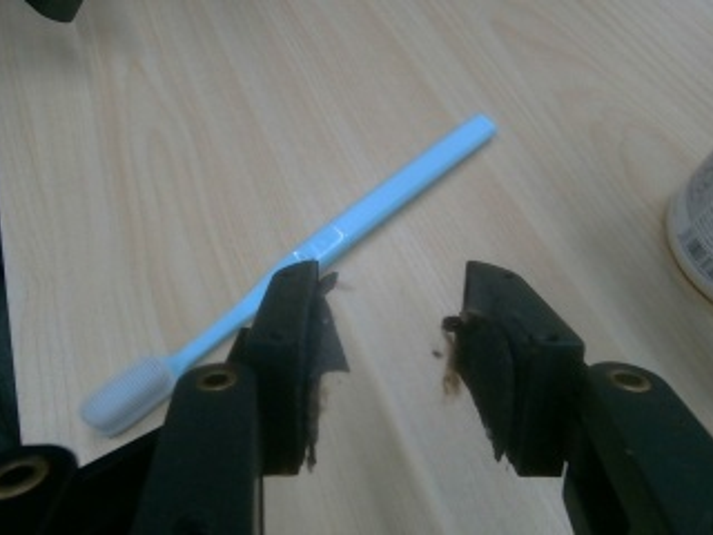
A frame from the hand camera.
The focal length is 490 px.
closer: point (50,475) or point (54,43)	point (50,475)
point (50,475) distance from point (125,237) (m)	0.141
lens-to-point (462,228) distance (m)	0.185
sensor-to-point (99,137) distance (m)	0.203
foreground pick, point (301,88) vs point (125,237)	point (125,237)
